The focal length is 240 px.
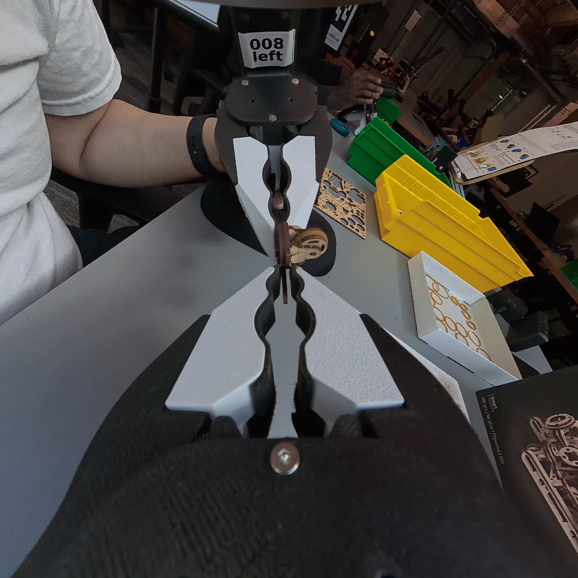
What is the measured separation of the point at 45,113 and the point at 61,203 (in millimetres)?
1017

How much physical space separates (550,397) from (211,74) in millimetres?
1182

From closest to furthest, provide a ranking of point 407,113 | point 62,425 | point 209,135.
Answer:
point 62,425 < point 209,135 < point 407,113

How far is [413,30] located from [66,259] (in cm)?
720.6

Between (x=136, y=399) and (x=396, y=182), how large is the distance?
63.9 centimetres

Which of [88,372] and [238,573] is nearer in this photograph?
[238,573]

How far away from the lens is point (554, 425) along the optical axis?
254 millimetres

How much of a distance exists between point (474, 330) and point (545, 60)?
305.24 inches

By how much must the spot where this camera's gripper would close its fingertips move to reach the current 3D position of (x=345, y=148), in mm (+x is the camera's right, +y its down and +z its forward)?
(176, -419, 593)

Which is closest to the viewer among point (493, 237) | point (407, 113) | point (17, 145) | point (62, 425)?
point (62, 425)

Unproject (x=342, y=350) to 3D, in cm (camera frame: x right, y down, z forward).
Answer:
(1.8, 2.0, 8.0)

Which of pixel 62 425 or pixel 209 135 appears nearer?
pixel 62 425

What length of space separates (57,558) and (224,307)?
0.234 ft

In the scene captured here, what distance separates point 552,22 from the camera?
14.396 ft

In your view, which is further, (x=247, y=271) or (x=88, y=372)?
(x=247, y=271)

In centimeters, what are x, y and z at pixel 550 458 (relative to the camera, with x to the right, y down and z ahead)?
(26.2, 17.0, 24.3)

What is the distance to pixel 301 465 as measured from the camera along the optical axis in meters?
0.049

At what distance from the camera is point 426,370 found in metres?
0.073

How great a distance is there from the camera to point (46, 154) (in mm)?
208

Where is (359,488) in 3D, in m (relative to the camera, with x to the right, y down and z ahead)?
(0.013, 0.038, 0.046)

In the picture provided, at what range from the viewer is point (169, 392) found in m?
0.067

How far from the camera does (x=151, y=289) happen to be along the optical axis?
7.89 inches

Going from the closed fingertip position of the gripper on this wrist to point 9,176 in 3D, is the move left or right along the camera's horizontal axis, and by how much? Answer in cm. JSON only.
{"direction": "left", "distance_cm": 20.5}

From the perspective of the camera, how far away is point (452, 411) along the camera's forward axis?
2.46 inches

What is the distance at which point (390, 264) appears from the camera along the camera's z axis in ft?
1.434

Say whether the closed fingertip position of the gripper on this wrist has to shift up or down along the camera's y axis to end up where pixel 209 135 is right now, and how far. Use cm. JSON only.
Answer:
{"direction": "up", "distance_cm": 15.4}

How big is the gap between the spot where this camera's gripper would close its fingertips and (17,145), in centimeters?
21.8
